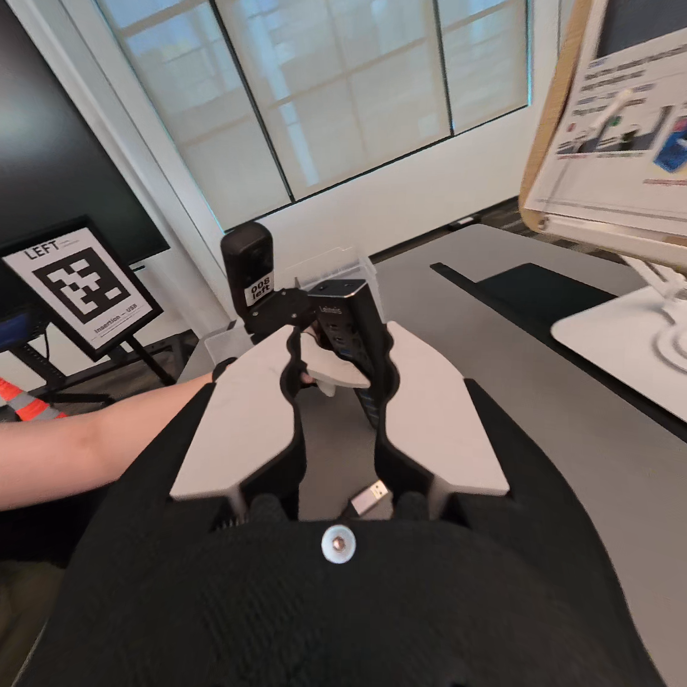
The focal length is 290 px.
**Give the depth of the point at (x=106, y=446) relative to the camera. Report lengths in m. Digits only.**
0.381

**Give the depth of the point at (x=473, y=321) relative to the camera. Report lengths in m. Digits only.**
0.413

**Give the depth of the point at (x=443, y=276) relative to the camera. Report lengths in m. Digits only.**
0.554

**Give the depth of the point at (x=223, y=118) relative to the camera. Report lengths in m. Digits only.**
2.303

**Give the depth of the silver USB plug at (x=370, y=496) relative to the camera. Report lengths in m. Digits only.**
0.255

